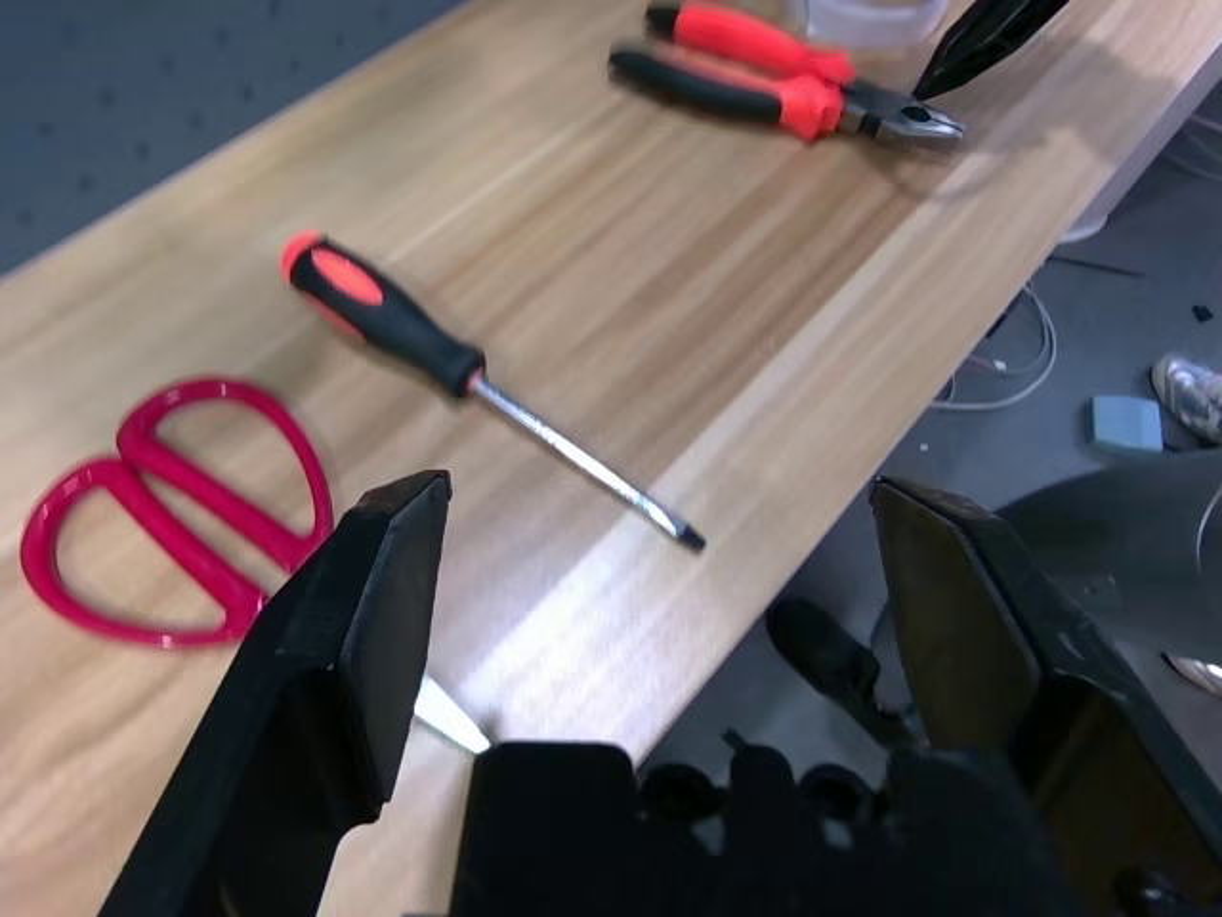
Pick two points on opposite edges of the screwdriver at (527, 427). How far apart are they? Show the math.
True span ≈ 17.8 cm
Edges: (286, 246), (691, 550)
Span in pixels = √((691 − 286)² + (550 − 246)²) = 506 px
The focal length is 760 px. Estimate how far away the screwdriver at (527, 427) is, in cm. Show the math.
Distance from the camera = focal length × true span / span in pixels = 760 × 17.8 / 506 = 26.7 cm
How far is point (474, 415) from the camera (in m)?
0.262
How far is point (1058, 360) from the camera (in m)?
0.981
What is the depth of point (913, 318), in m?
0.288
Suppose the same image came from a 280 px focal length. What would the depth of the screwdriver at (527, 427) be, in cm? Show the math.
Distance from the camera = focal length × true span / span in pixels = 280 × 17.8 / 506 = 9.8 cm
